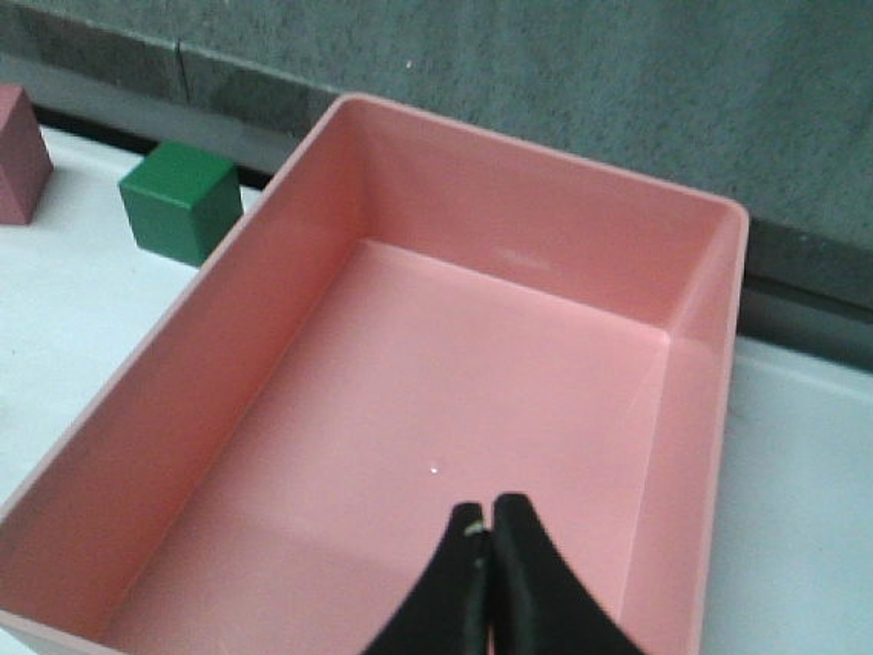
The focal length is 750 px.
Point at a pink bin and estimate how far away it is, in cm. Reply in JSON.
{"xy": [451, 313], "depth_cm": 47.0}
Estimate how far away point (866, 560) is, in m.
0.40
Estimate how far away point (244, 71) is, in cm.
45.2
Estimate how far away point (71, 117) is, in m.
0.53
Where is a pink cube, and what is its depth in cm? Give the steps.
Pixel: (25, 164)
Edge pixels: (26, 95), (26, 223)
Apparent size = 223 - 95 = 128 px
Actual size ≈ 7.9 cm
Depth = focal length · actual size / apparent size = 750 · 7.9 / 128 = 46.3 cm
